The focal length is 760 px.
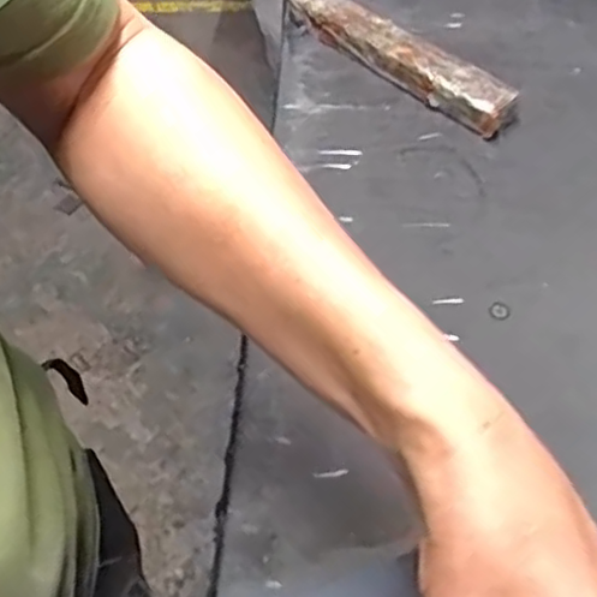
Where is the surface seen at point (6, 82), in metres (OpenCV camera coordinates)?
(-0.137, -0.101, 0.341)

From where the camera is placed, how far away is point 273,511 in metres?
0.416

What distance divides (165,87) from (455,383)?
17.4 cm

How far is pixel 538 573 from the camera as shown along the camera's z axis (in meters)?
0.237

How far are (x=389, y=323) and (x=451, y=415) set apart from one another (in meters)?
0.038

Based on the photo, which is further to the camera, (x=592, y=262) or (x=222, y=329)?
(x=222, y=329)

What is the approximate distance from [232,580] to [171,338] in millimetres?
1189

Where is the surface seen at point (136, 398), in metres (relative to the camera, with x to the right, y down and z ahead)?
(-0.315, 0.190, 1.490)

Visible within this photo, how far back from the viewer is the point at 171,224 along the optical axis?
31.7 cm

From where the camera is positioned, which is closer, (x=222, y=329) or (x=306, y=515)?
(x=306, y=515)

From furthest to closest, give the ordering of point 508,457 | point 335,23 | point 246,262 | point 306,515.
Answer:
1. point 335,23
2. point 306,515
3. point 246,262
4. point 508,457

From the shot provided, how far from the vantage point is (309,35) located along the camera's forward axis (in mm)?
731

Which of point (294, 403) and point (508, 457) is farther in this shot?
point (294, 403)

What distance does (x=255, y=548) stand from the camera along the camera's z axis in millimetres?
406

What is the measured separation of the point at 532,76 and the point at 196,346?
1078 mm

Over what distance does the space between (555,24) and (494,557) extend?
2.113 feet

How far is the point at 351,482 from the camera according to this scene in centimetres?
41.8

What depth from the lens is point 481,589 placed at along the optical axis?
0.240 metres

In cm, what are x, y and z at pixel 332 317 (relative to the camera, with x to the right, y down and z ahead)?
(1.2, 0.6, 27.7)

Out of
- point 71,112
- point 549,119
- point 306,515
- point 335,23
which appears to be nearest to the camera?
point 71,112

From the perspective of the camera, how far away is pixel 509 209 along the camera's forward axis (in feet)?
1.872

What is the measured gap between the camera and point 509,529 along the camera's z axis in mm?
238

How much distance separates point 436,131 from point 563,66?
0.564 ft
